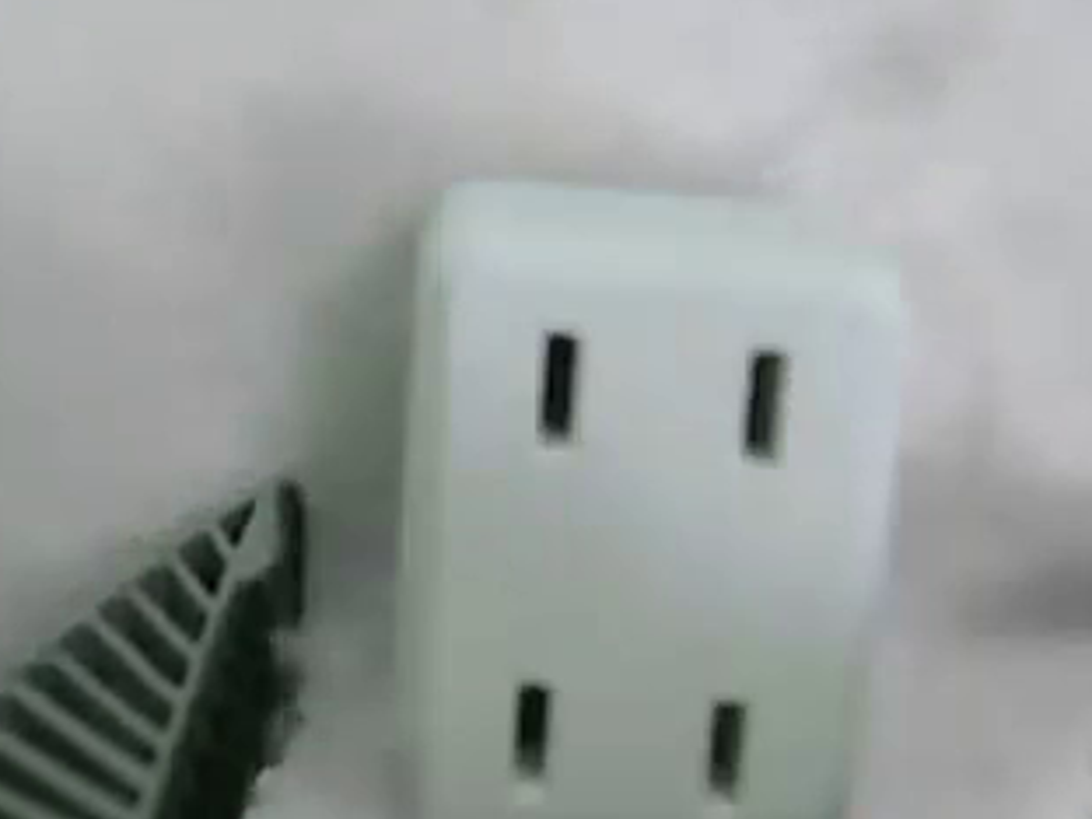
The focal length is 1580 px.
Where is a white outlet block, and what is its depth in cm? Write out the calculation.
Position in the image: (649, 579)
Endpoints: (398, 562), (877, 594)
Apparent size = sqrt((877 - 398)^2 + (594 - 562)^2) = 480 px
Actual size: about 3.4 cm
Depth = focal length * actual size / apparent size = 1580 * 3.4 / 480 = 11.2 cm
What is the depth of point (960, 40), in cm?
12.2
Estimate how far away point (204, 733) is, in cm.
10.3
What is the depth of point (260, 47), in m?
0.123
